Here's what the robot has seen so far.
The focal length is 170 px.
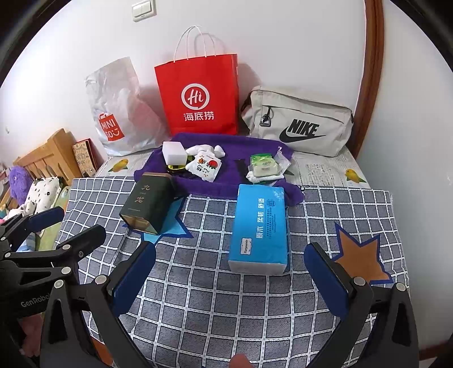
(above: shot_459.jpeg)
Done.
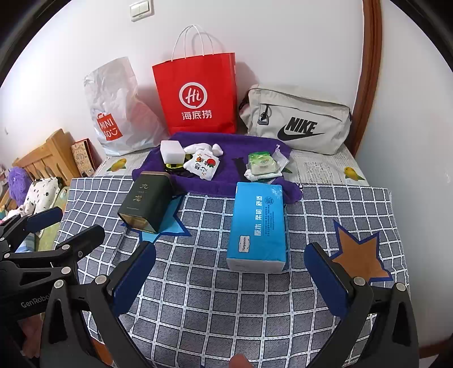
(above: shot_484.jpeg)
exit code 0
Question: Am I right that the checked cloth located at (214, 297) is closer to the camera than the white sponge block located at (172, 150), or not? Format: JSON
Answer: {"answer": true}

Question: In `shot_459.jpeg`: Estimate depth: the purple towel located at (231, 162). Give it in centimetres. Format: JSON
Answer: {"answer_cm": 46.3}

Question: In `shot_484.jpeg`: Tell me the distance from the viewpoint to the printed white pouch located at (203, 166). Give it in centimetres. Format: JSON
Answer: {"answer_cm": 40.8}

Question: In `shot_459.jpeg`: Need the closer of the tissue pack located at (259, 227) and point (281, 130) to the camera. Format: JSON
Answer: {"answer": "tissue pack located at (259, 227)"}

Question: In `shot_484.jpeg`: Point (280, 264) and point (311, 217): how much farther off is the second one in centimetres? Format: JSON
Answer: {"answer_cm": 9.4}

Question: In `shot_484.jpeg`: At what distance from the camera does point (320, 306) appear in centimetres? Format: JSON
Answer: {"answer_cm": 20.8}

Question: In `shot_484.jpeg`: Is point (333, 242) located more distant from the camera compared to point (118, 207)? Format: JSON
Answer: {"answer": false}

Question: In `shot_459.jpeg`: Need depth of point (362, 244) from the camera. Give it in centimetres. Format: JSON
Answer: {"answer_cm": 28.0}

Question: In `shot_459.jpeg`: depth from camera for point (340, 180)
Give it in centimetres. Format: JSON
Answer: {"answer_cm": 40.7}

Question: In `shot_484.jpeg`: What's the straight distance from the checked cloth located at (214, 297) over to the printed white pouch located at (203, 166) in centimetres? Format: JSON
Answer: {"answer_cm": 28.7}

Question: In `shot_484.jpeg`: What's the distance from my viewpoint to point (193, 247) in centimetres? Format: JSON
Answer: {"answer_cm": 30.5}

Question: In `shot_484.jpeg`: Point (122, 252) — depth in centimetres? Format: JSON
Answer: {"answer_cm": 29.4}

